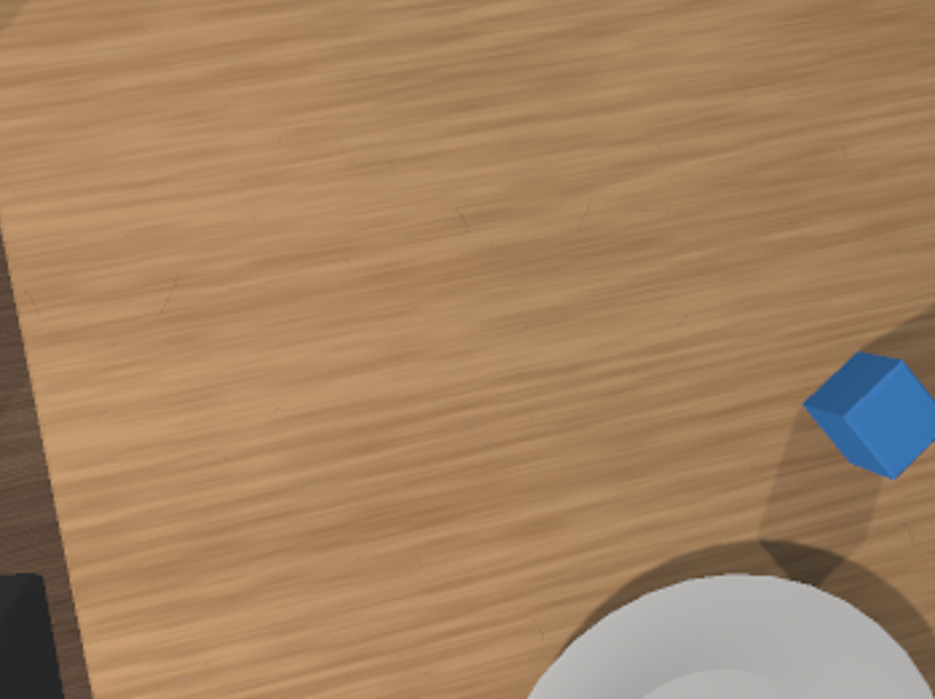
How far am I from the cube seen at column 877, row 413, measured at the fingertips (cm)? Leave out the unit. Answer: 31.9
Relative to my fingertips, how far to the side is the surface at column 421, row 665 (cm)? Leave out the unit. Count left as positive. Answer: 1.2
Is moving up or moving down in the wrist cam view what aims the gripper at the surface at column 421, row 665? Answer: down
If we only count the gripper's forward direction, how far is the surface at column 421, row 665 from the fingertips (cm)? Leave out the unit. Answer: 23.8
